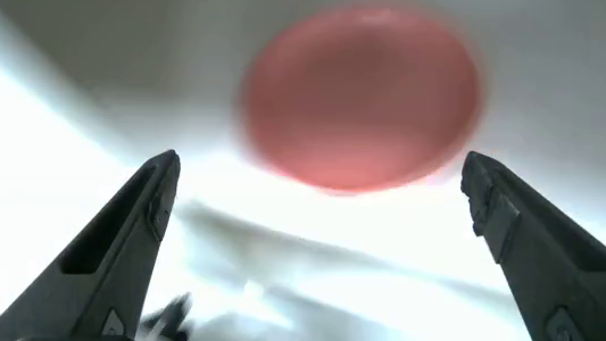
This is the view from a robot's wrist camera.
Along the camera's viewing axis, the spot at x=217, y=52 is 316 mm out.
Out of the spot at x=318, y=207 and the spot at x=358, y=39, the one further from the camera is the spot at x=358, y=39.
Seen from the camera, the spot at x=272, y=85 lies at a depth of 281 mm.
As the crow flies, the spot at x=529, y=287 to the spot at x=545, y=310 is 7 mm.
